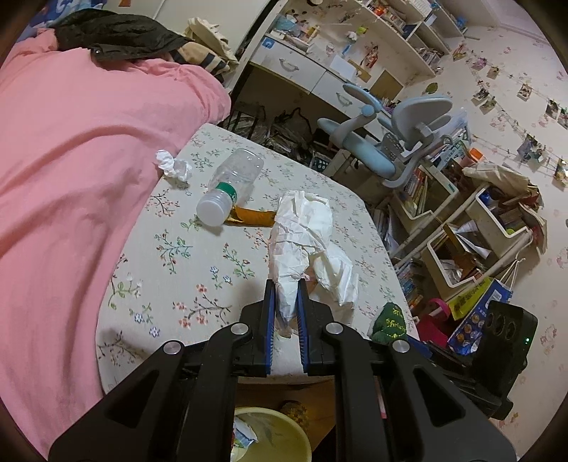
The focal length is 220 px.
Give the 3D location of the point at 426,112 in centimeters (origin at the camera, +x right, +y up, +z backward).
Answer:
(56.0, 46.2, -62.1)

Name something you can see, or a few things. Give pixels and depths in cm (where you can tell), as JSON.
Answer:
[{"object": "orange wrapper", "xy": [254, 217], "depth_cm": 30.8}, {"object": "pink quilt", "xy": [71, 178]}, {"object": "empty plastic bottle", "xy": [231, 185], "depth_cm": 27.3}, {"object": "small crumpled tissue", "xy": [172, 165], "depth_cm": 27.2}]

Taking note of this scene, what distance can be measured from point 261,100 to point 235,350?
182.3 cm

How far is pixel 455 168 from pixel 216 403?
1.21 meters

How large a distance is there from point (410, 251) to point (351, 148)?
570mm

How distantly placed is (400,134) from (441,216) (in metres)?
0.43

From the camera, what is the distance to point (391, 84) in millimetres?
1434

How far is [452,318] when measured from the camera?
23.13 inches

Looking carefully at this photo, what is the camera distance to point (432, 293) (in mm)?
805

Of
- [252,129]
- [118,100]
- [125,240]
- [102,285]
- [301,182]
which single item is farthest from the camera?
[252,129]

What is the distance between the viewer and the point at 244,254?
0.27m

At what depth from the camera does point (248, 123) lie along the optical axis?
54.80 inches

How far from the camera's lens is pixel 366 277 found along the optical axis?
1.247 feet

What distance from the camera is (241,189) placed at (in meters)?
0.29

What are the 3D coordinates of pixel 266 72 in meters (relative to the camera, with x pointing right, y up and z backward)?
(-0.123, 1.227, -1.374)

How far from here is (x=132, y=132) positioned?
0.23m

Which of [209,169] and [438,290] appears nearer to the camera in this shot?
[209,169]
